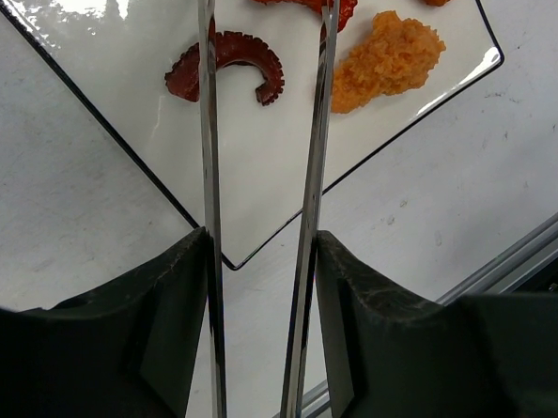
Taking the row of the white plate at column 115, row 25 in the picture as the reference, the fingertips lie below it.
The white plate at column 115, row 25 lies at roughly 17.3 cm from the camera.
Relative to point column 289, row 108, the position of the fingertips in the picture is lower.
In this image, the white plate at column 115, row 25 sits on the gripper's left.
